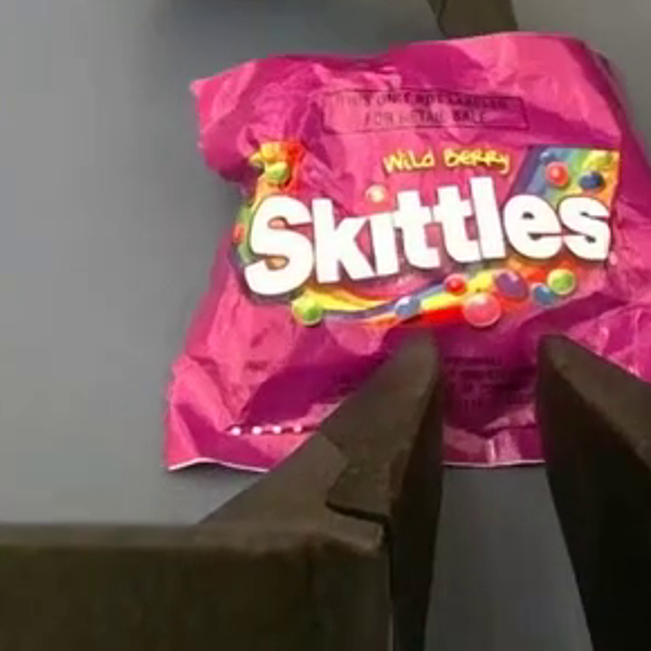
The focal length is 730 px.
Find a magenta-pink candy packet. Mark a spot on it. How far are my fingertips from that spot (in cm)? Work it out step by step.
Where the fingertips would meet: at (483, 381), depth: about 11.0 cm
Magenta-pink candy packet: at (452, 214), depth: about 11.1 cm
Forward = object depth - fingertip depth = 11.1 - 11.0 = 0.1 cm
Right of the fingertips: about -0.5 cm
Down from the fingertips: about -2.5 cm
Total distance = sqrt(forward^2 + right^2 + down^2) = sqrt(0.1^2 + (-0.5)^2 + (-2.5)^2) = 2.6 cm
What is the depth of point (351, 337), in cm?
10.5
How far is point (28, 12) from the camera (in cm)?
16.2
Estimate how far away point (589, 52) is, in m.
0.122
